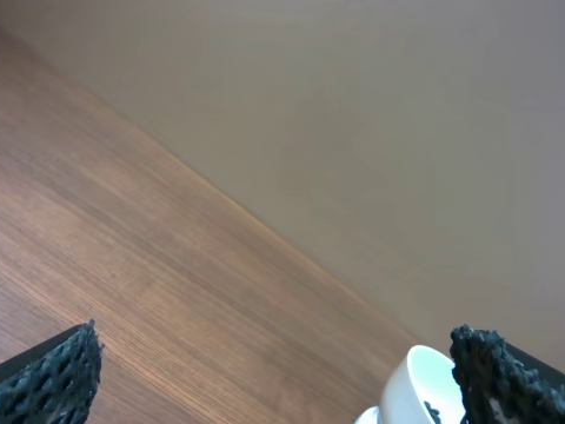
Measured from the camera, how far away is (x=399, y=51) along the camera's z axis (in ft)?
1.736

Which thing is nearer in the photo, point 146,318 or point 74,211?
point 146,318

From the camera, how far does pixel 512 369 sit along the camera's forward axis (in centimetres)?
7.7

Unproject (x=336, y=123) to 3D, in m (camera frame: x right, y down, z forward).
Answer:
(0.080, -0.134, 0.575)

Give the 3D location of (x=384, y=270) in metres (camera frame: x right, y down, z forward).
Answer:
(0.172, 0.098, 0.643)

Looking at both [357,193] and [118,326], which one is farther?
[357,193]

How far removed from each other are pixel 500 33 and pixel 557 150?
18.7 centimetres

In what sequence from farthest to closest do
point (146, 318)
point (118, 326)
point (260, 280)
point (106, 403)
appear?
point (260, 280) → point (146, 318) → point (118, 326) → point (106, 403)

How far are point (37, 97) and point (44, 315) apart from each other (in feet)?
1.082

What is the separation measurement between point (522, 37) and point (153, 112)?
0.537 metres

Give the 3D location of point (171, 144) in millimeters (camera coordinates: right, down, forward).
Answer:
(-179, -109, 615)

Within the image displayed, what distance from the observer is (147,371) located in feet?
0.947

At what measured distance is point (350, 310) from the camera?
59.6 centimetres

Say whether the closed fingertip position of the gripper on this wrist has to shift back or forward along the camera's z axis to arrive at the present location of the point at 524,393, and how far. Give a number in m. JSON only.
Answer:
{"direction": "back", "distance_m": 0.022}

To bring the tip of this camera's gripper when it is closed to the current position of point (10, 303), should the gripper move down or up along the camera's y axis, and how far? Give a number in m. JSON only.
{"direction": "down", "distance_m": 0.028}

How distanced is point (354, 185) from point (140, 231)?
1.098 ft

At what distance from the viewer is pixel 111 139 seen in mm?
517

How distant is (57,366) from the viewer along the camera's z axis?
7.9 centimetres

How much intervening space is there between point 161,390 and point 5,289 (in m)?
0.131

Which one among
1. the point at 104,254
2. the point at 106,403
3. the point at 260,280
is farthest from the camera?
the point at 260,280

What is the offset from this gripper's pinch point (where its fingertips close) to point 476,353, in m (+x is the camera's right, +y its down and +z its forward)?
(0.047, 0.000, -0.004)

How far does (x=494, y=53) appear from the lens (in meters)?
0.513

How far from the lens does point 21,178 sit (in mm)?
355

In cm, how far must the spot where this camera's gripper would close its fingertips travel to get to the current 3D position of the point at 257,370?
29.5

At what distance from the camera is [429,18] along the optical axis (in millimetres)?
510

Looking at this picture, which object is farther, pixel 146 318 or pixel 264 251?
pixel 264 251

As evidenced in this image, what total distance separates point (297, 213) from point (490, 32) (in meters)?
0.374
